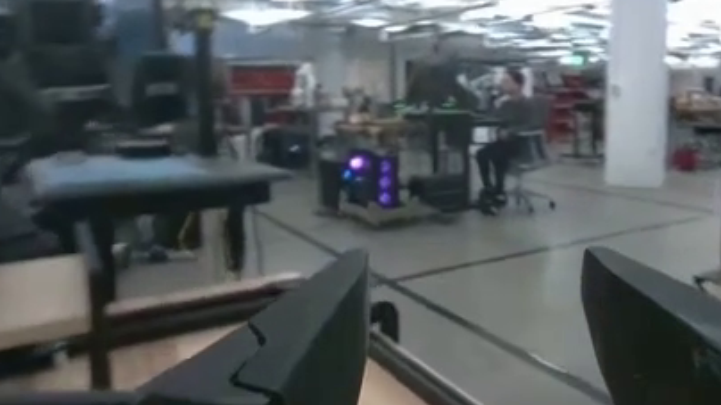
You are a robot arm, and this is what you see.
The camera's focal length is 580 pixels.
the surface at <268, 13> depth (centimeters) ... 527.3
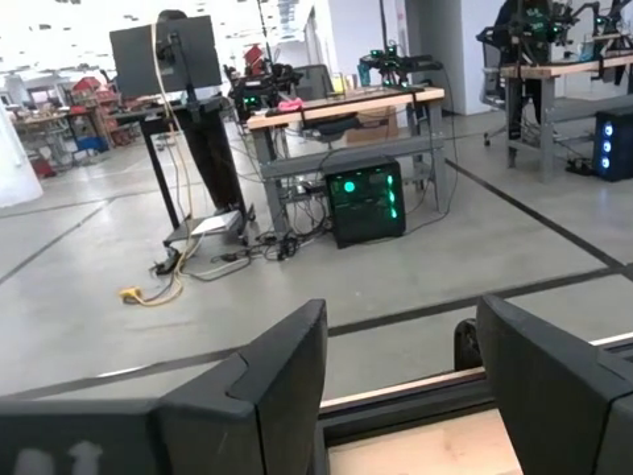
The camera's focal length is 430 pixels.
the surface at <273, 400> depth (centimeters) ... 6.5
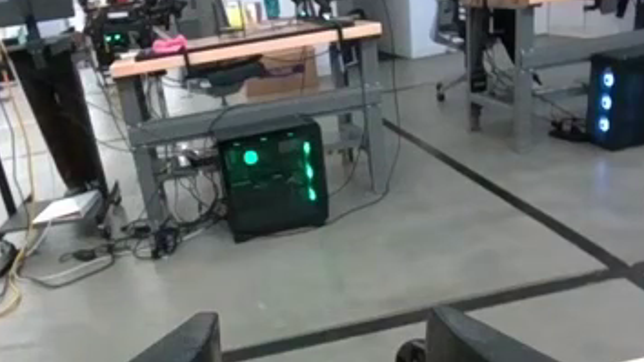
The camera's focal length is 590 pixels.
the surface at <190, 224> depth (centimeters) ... 280.3
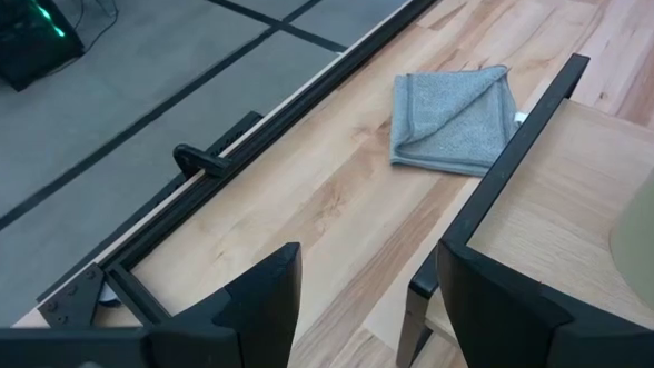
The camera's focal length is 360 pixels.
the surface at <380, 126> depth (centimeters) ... 46.9
